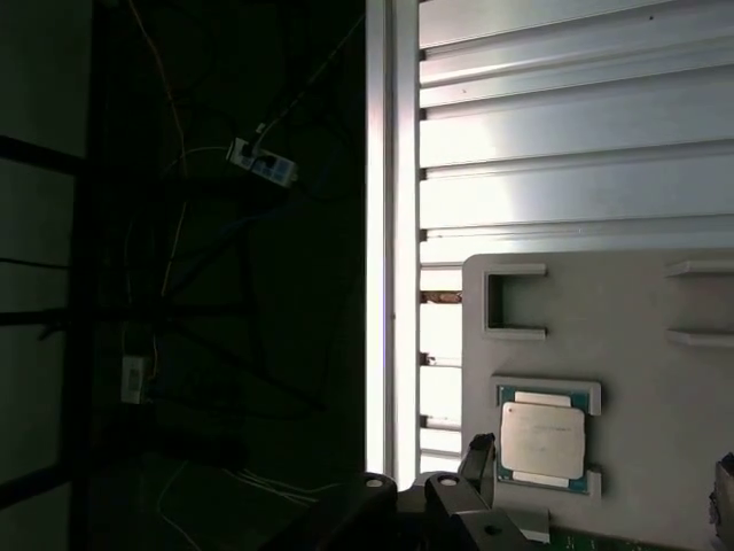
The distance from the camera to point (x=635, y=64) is 0.2 m.
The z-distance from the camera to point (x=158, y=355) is 1.6 m.
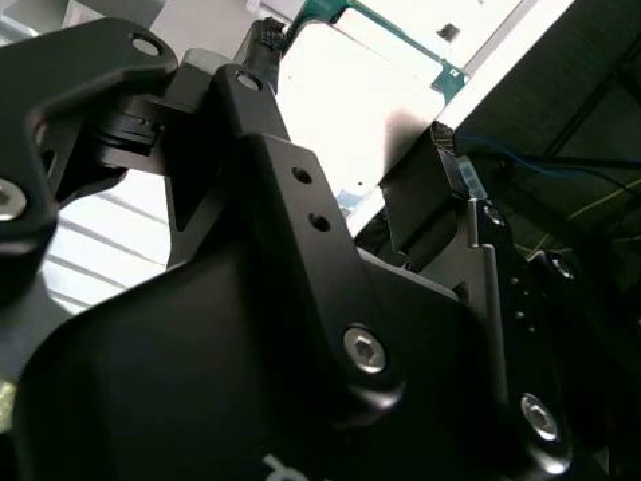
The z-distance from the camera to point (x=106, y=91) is 0.1 m.
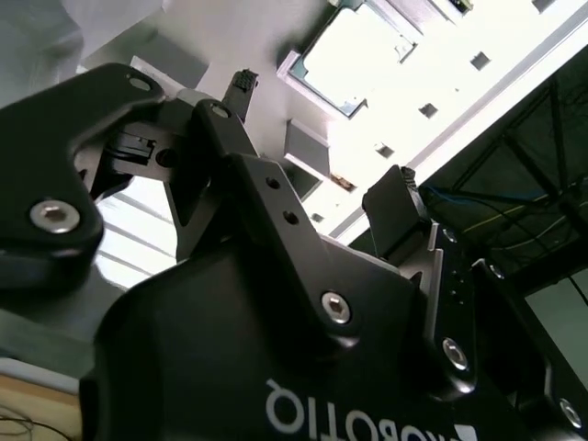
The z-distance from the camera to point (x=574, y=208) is 0.9 m.
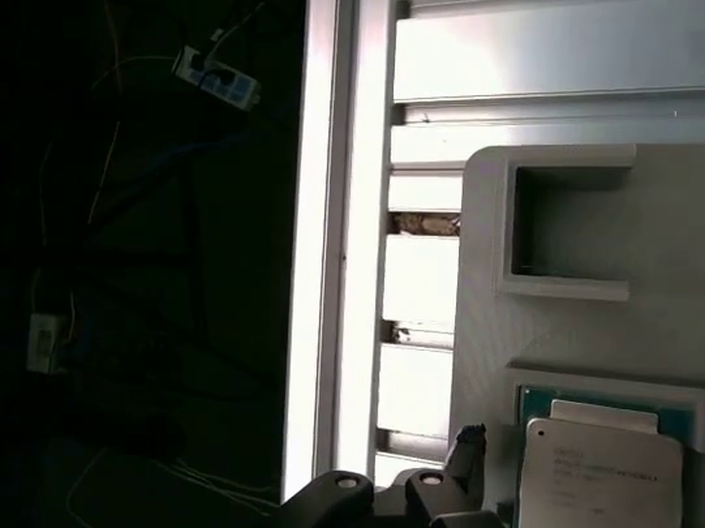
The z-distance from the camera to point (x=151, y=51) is 1.3 m.
